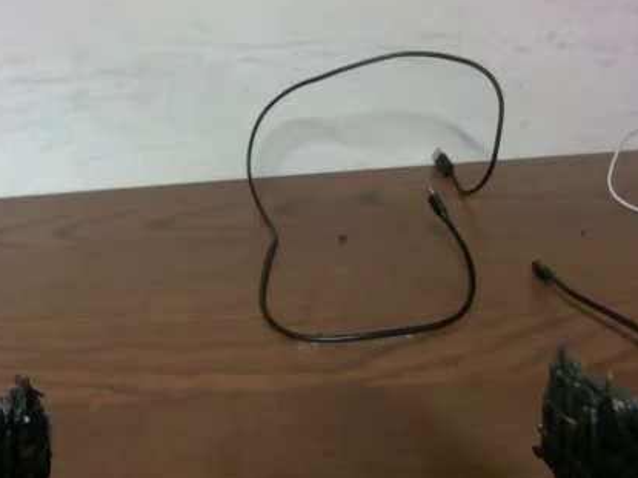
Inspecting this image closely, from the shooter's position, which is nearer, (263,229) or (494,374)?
(494,374)

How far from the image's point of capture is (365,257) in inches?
17.72

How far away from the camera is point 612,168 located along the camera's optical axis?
584 millimetres

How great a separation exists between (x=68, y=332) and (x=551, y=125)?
569 mm

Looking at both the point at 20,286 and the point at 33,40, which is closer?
the point at 20,286

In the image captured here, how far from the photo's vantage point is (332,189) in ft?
1.882

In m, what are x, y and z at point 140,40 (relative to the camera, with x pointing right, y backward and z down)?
(-0.195, -0.531, -0.217)

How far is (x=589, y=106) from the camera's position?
60.7 cm

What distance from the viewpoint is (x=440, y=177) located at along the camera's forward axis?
0.588m

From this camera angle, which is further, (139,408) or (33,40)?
(33,40)

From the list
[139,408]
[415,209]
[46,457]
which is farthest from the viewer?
[415,209]

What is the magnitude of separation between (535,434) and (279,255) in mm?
375

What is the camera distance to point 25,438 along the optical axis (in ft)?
0.275

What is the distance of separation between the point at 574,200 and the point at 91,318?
0.473 m

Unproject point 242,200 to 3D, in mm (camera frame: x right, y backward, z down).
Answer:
(-87, -557, -43)

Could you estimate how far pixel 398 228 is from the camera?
49.1 centimetres

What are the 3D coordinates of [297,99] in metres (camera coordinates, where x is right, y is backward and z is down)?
(-0.026, -0.575, -0.161)

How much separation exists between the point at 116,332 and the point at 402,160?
0.395m

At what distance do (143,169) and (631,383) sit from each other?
526mm

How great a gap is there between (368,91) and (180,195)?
0.248 meters

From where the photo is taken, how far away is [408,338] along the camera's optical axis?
35.7 cm

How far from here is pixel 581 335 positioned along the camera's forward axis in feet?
1.162

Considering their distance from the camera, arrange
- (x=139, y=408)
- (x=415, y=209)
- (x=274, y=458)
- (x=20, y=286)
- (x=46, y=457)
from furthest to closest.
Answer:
(x=415, y=209)
(x=20, y=286)
(x=139, y=408)
(x=274, y=458)
(x=46, y=457)
